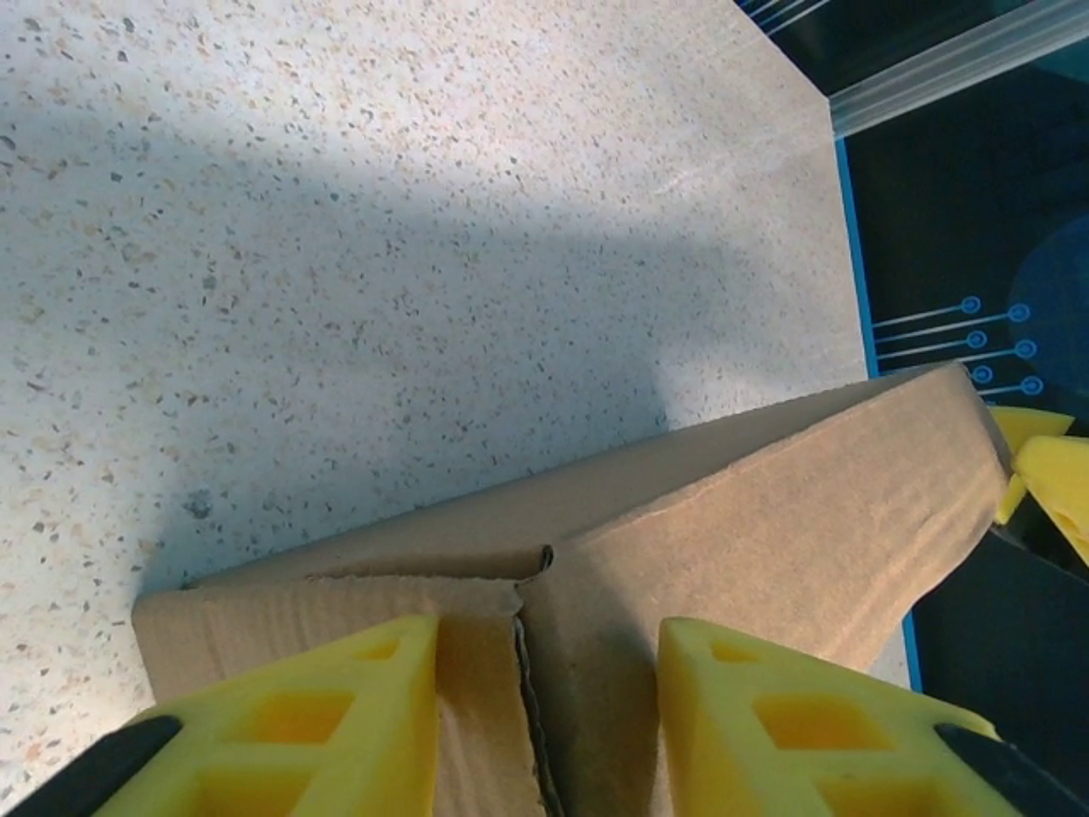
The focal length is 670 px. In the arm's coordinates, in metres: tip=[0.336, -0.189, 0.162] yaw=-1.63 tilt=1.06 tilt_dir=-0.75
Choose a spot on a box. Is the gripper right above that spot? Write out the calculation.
Box: pixel (792, 523)
Spot straight below the gripper: (553, 650)
Error right in the picture ≈ 0.064 m
Error up in the picture ≈ 0.022 m
Picture right, in the arm's axes = (cos(yaw), sin(yaw)) = (cos(-1.63), sin(-1.63)) = (-0.059, -0.998)
Picture up, in the arm's axes = (-sin(yaw), cos(yaw)) = (0.998, -0.059)
Move = error right * picture right + error up * picture up = 0.064 * (-0.059, -0.998) + 0.022 * (0.998, -0.059) = (0.018, -0.065) m
Target = tip + move = (0.336, -0.189) + (0.018, -0.065) = (0.354, -0.254) m
Length of the move = sqrt(0.018^2 + (-0.065)^2) = 0.067 m
Lined up (within 0.02 m)? 0.067 >= 0.02, so no
